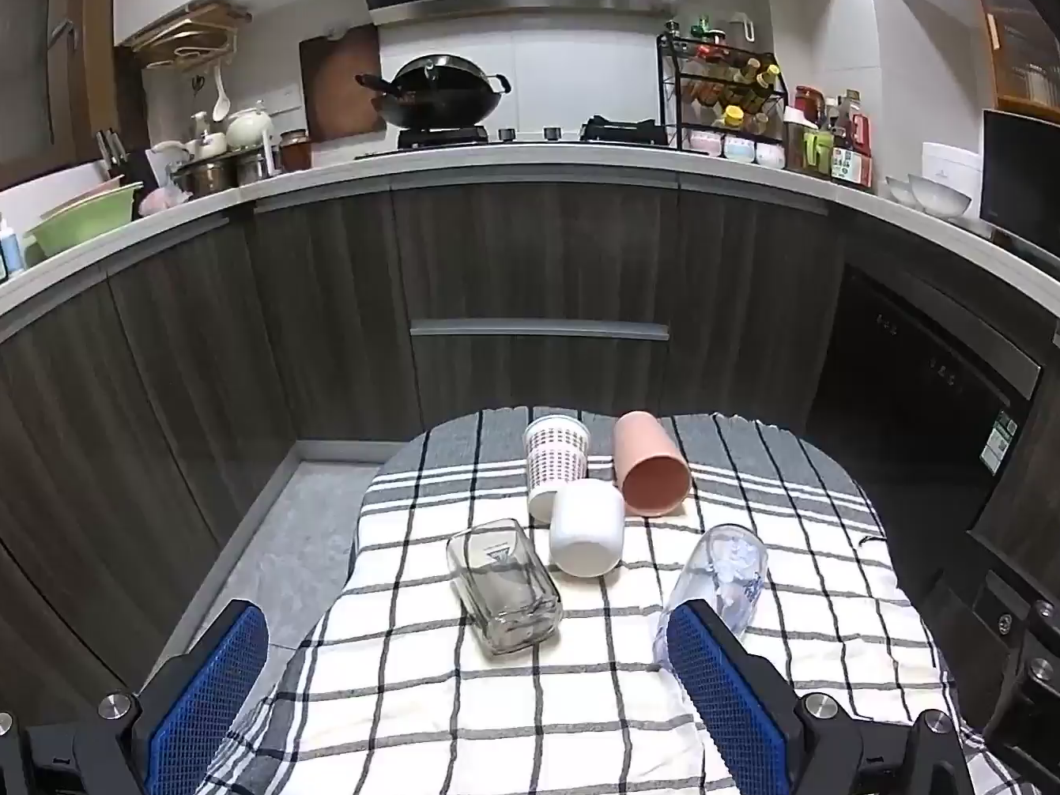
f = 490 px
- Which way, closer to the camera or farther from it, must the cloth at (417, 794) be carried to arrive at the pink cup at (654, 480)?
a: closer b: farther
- b
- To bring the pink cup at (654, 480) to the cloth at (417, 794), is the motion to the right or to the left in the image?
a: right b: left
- b
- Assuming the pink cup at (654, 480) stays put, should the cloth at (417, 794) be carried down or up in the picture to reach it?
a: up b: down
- a
